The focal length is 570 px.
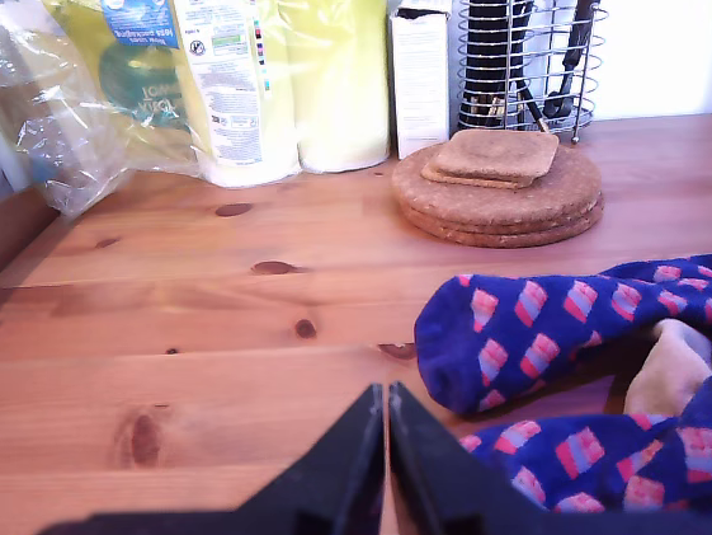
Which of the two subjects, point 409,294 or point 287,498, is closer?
point 287,498

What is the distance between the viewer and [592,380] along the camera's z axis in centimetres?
32.8

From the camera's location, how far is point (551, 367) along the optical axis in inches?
11.76

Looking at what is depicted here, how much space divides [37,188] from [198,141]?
0.160 m

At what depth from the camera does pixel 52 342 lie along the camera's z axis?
40.4 cm

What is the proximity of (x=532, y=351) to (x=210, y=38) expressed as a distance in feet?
1.315

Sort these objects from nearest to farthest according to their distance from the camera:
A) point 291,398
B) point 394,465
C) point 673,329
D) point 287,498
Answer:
point 287,498 < point 394,465 < point 673,329 < point 291,398

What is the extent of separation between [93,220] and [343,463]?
549mm

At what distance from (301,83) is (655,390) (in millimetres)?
448

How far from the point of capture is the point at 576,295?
30.3 centimetres

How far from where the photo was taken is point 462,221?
0.460 meters

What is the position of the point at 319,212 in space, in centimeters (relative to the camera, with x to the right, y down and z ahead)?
(-3.5, -5.2, 55.0)

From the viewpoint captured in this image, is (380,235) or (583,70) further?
(583,70)

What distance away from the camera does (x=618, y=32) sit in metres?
0.658

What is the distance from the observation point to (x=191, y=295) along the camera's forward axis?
0.442 meters

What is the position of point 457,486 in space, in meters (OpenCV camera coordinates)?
(0.015, 0.032, 0.085)

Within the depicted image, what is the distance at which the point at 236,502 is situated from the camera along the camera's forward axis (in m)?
0.279
